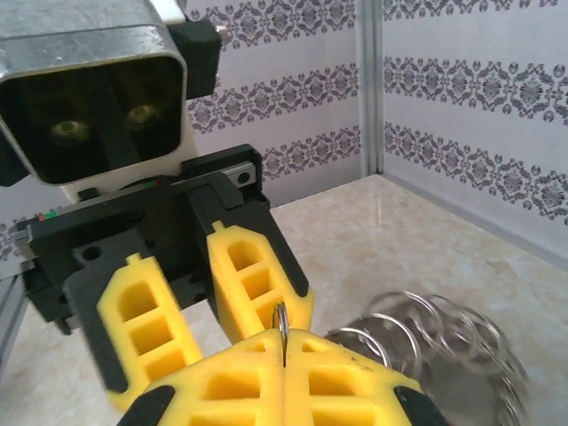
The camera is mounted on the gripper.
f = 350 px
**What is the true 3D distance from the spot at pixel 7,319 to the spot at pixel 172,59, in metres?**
roughly 0.632 m

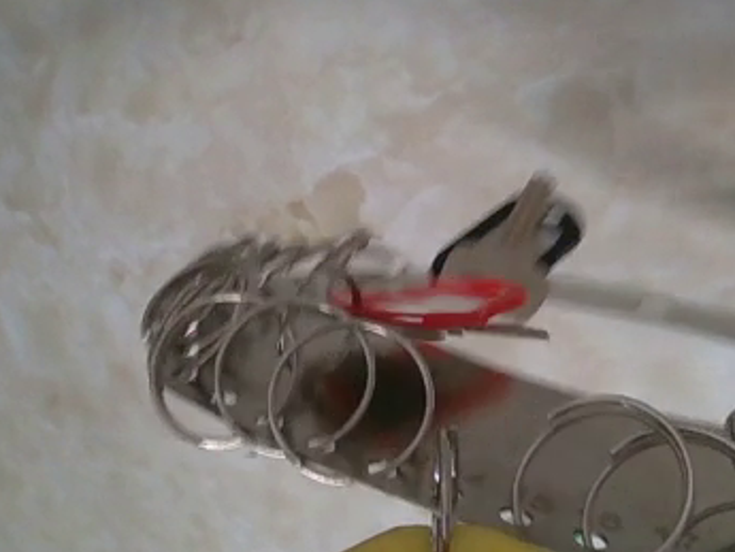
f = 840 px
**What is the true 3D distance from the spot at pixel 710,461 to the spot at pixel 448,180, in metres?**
roughly 0.181 m

